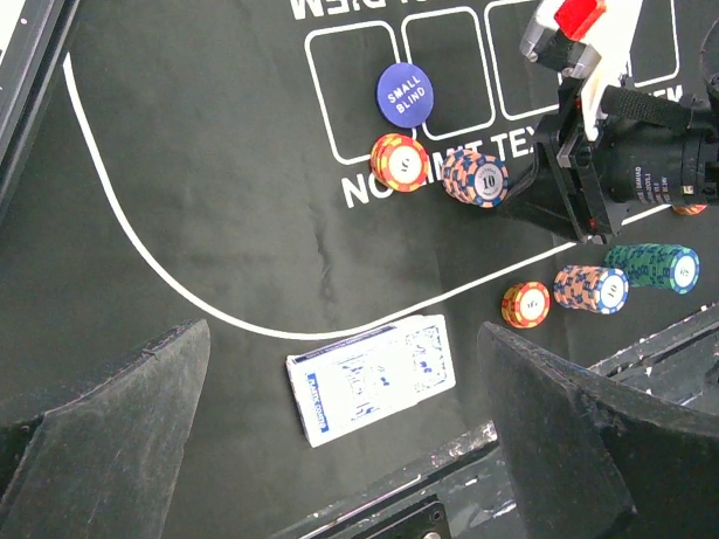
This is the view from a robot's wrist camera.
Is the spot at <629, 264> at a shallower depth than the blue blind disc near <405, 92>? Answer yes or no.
No.
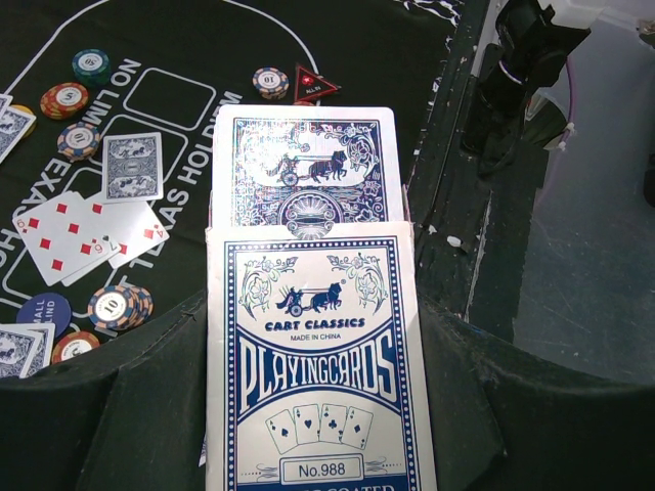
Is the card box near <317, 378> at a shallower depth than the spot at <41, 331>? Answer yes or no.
Yes.
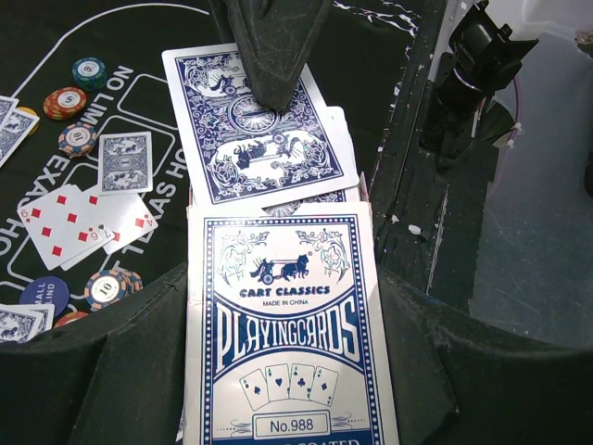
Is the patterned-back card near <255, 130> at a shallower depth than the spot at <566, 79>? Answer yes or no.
Yes.
